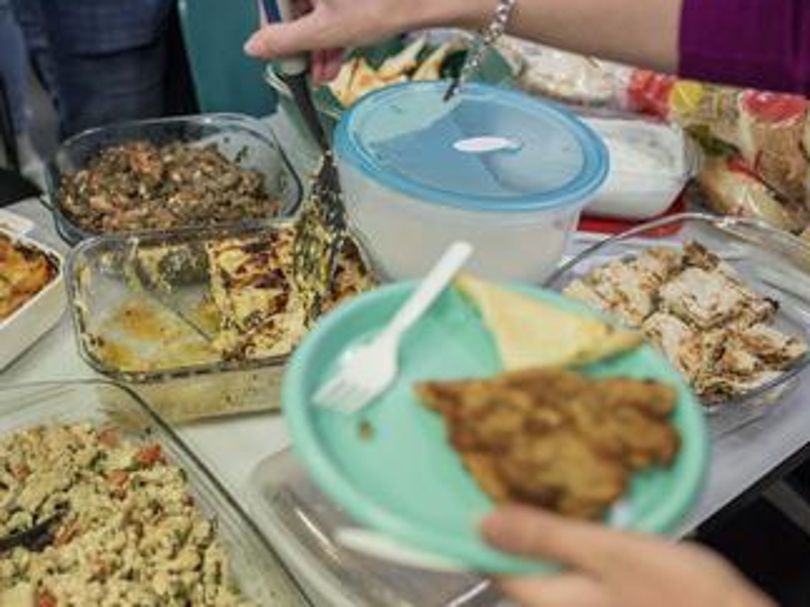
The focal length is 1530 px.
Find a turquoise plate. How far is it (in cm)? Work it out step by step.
Pixel: (420, 450)
Endpoints: (284, 400), (700, 480)
Span in pixels = √((700 - 284)² + (480 - 400)²) = 424 px
Physical span ≈ 22.1 cm
Depth = focal length × physical span / span in pixels = 1530 × 22.1 / 424 = 79.7 cm
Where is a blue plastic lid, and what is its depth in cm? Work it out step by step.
Pixel: (455, 141)
Endpoints: (337, 129), (608, 166)
Span in pixels = √((608 - 337)² + (166 - 129)²) = 274 px
Physical span ≈ 20.2 cm
Depth = focal length × physical span / span in pixels = 1530 × 20.2 / 274 = 112.8 cm
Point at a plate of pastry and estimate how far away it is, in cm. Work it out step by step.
Pixel: (500, 422)
Endpoints: (284, 407), (705, 432)
Span in pixels = √((705 - 284)² + (432 - 407)²) = 422 px
Physical span ≈ 22.1 cm
Depth = focal length × physical span / span in pixels = 1530 × 22.1 / 422 = 80.1 cm
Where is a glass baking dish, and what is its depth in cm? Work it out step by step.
Pixel: (164, 324)
Endpoints: (89, 242), (247, 412)
Span in pixels = √((247 - 89)² + (412 - 242)²) = 232 px
Physical span ≈ 18.1 cm
Depth = focal length × physical span / span in pixels = 1530 × 18.1 / 232 = 119.4 cm
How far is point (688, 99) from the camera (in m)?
1.373
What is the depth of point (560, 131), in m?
1.137
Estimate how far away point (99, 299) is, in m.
1.200
